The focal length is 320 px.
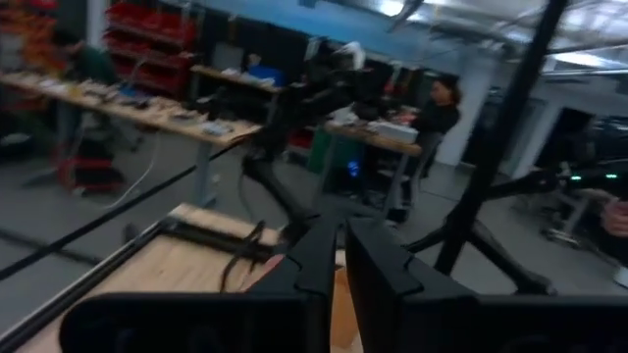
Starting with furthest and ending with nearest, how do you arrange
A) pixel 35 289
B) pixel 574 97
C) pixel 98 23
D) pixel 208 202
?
pixel 574 97, pixel 98 23, pixel 208 202, pixel 35 289

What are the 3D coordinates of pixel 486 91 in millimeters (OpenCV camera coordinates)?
(2459, -1279, 4569)

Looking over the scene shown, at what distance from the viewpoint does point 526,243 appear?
12.132 feet

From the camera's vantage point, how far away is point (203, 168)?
7.927ft

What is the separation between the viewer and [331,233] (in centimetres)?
9.0

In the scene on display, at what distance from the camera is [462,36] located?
4.316m

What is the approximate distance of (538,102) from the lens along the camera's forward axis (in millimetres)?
4368

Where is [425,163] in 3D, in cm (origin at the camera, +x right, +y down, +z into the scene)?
(86.8, -13.3, 252.8)

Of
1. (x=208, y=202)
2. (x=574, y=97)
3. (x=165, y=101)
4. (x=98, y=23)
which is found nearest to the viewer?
(x=165, y=101)

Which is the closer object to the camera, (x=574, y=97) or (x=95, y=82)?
(x=95, y=82)

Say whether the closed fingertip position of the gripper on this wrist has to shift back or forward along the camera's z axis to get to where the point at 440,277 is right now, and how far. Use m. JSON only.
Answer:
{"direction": "back", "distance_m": 0.044}

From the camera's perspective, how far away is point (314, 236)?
0.089m

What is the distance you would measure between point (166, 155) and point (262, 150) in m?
2.851

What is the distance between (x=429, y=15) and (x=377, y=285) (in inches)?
187.89

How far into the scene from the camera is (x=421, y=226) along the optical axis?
10.284 ft

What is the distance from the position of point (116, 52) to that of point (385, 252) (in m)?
4.792

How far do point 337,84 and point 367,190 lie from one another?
2.359 meters

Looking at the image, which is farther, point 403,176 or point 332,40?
point 332,40

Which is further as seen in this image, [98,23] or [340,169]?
[98,23]

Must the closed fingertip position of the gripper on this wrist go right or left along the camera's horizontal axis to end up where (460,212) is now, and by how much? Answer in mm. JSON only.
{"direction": "right", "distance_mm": 317}

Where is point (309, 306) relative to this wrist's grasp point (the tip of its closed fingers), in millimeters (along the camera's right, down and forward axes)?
(-11, -4, -71)

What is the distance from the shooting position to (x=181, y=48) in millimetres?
3921

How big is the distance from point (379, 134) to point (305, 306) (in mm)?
2546

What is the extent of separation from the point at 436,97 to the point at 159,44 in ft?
10.954

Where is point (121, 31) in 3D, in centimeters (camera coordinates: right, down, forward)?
(-239.3, -181.7, 385.4)

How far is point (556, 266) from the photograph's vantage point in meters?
3.332

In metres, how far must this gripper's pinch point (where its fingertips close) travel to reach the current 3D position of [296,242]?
0.691
